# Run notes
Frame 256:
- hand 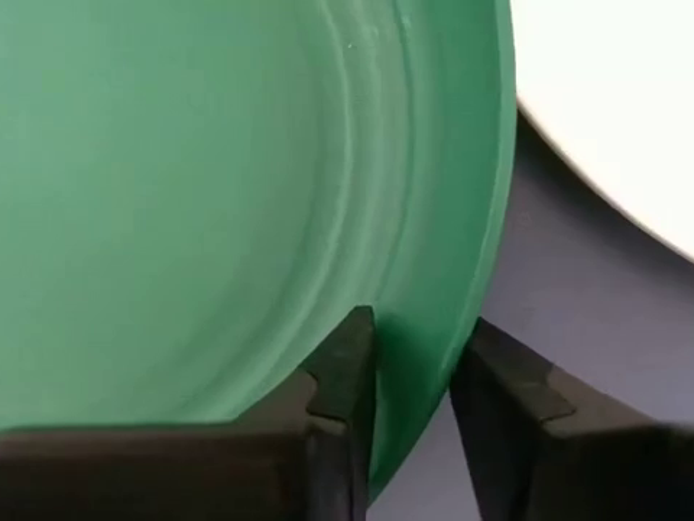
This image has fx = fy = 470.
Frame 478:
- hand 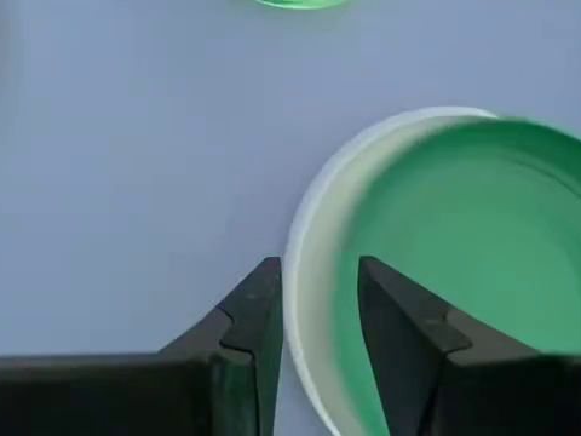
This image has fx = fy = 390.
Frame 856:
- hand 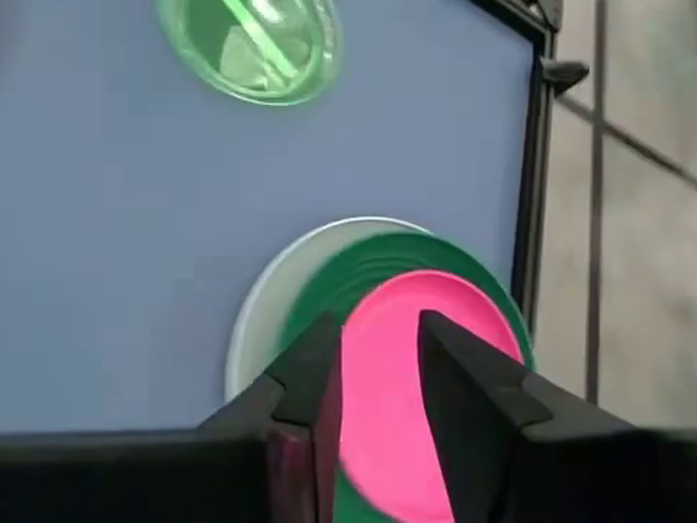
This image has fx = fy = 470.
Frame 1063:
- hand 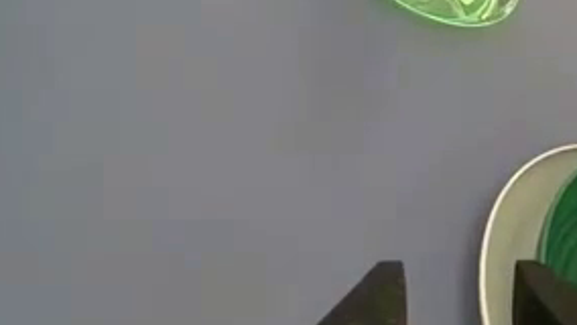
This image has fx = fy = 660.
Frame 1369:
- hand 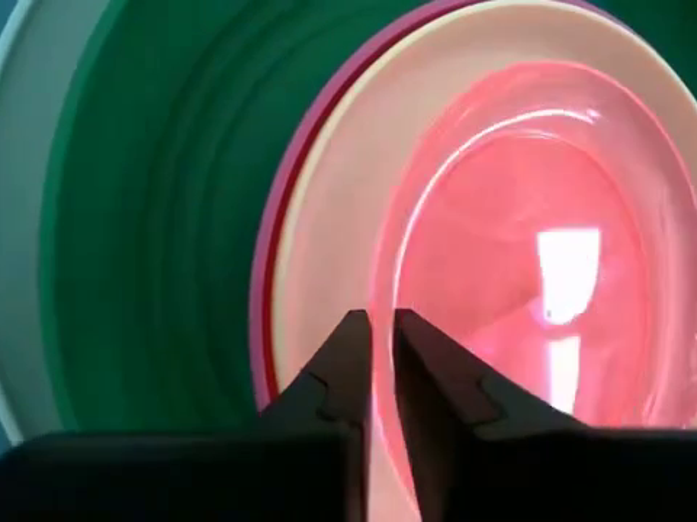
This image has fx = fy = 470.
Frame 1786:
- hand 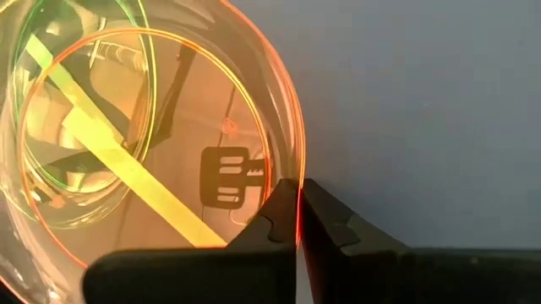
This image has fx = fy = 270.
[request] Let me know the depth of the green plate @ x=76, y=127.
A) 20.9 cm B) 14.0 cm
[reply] B) 14.0 cm
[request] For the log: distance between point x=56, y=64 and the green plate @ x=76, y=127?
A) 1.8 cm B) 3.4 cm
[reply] B) 3.4 cm
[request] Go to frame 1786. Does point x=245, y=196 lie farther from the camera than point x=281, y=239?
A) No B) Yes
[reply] B) Yes
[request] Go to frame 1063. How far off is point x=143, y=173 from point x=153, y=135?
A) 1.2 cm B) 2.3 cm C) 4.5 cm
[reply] B) 2.3 cm
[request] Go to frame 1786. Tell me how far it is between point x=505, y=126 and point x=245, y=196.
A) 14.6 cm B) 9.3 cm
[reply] B) 9.3 cm
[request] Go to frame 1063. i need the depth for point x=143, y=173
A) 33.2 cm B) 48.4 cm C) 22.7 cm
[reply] A) 33.2 cm
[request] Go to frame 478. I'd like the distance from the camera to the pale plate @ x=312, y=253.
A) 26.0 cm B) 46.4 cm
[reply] A) 26.0 cm
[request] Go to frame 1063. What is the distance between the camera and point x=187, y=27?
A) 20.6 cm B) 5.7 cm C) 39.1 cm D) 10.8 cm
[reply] C) 39.1 cm
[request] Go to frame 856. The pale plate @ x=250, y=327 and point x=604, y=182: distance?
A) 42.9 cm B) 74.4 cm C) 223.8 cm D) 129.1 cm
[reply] C) 223.8 cm
